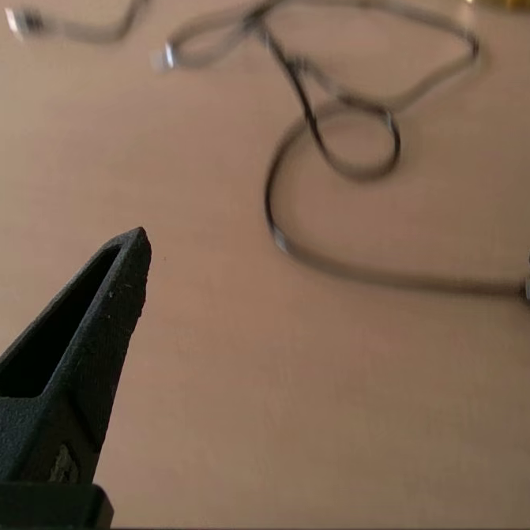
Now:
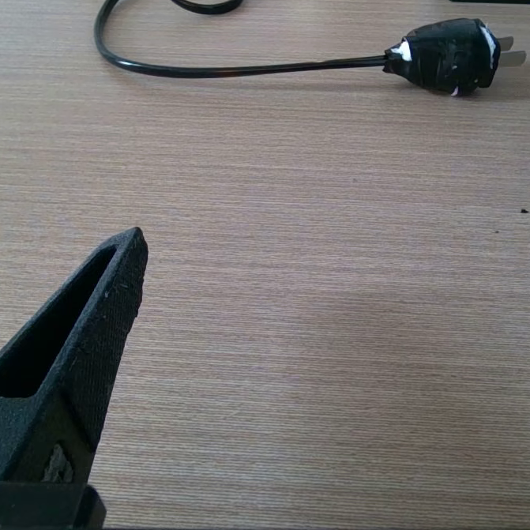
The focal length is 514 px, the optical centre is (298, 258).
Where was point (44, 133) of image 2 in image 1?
[225, 320]
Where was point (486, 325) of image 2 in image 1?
out of view
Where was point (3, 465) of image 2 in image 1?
on the gripper
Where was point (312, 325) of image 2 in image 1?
out of view
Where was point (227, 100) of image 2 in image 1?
[372, 301]
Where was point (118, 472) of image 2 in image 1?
out of view
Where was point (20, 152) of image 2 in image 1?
[207, 338]
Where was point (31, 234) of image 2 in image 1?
[216, 433]
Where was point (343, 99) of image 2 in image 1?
[474, 314]
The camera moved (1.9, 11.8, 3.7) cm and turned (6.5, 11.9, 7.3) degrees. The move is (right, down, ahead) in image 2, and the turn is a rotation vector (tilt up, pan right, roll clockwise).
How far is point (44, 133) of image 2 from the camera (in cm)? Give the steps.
Same point in image 1: (225, 320)
Lens distortion: small
Without the rotation = (225, 320) rotated by (-6.5, -11.9, -7.3) degrees = (122, 402)
Parallax in y = 402 − 133 = 269 px
Pixels from centre = 402 − 258 = 144 px
Depth = (focal length × move down − pixels from centre × move ahead) ÷ parallax = (514 × 11.8 − 144 × 3.7) ÷ 269 = (6065.2 − 532.8) ÷ 269 = 5532.4 ÷ 269 = 20.6 cm
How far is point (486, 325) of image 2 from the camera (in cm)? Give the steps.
Same point in image 1: out of view, so can't triangulate
Depth ≈ 14.5 cm
